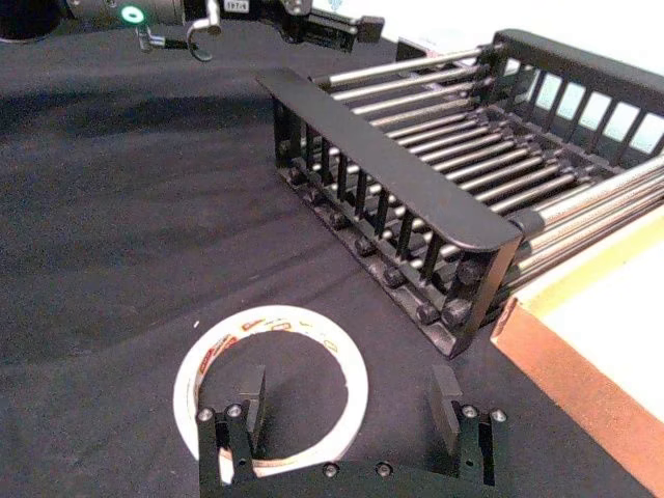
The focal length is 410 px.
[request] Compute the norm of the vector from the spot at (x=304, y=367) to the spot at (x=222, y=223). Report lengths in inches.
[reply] That's roughly 5.5 inches.
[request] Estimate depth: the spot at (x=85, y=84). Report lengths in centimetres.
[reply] It's roughly 49.0 centimetres from the lens.
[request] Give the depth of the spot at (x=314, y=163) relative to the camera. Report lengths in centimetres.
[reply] I'd say 33.3 centimetres.
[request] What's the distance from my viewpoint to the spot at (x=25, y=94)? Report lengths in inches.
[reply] Somewhere near 18.2 inches.
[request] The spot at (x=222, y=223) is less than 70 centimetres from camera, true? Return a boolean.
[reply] True
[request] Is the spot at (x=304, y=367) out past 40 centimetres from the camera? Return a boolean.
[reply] False
